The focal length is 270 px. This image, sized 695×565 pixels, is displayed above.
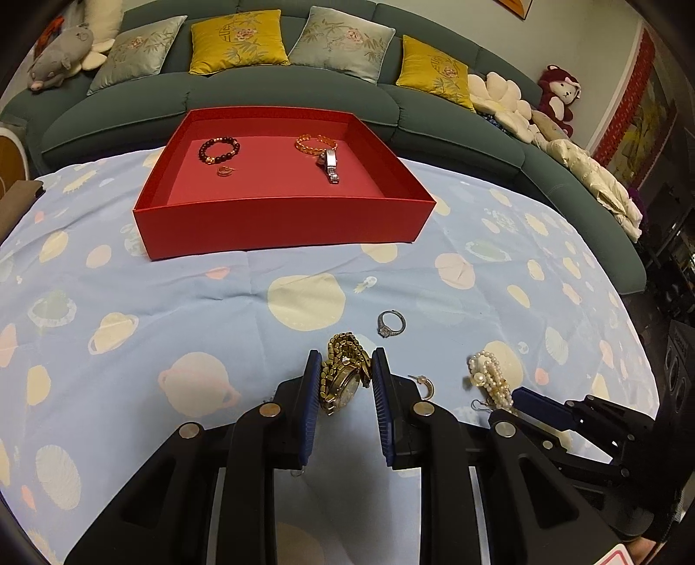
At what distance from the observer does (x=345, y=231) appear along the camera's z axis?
21.5 cm

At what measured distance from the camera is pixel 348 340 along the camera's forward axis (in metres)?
0.129

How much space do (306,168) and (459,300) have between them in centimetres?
22.4

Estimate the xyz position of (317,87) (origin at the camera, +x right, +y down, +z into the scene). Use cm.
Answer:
(-10.3, -66.3, 68.2)

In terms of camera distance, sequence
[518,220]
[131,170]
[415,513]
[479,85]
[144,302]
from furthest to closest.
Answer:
1. [479,85]
2. [518,220]
3. [131,170]
4. [144,302]
5. [415,513]

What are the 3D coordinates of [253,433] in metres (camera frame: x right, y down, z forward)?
(-0.027, 0.040, 0.065)

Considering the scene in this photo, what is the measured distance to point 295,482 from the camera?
0.114 meters

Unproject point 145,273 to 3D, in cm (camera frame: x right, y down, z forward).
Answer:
(-15.4, -1.4, 16.2)

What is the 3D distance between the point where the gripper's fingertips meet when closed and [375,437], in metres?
0.053

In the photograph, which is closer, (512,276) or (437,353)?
(437,353)

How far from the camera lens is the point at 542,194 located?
2.881 feet

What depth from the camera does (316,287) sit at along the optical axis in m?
0.187

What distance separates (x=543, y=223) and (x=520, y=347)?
0.359 m

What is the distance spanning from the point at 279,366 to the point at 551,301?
31.4cm

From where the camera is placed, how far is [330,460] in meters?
0.126

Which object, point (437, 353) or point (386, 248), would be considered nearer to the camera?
point (437, 353)

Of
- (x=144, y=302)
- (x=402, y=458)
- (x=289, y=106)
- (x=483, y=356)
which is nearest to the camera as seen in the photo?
(x=402, y=458)

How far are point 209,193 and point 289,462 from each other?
25.2 cm

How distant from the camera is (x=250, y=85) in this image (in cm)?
61.2

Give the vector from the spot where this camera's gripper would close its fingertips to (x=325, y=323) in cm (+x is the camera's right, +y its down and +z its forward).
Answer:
(-1.5, -1.4, 4.8)

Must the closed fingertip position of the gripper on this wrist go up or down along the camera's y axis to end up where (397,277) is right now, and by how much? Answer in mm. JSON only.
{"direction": "up", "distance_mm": 47}

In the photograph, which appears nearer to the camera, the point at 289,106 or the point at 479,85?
the point at 289,106

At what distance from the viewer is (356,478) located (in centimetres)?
12.2

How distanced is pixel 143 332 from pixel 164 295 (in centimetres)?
3.1

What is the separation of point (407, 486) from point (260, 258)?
0.185 m

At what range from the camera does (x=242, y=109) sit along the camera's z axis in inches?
11.06

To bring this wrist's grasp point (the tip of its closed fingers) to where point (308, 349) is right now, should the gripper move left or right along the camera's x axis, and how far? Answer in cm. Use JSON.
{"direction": "left", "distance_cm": 2.5}
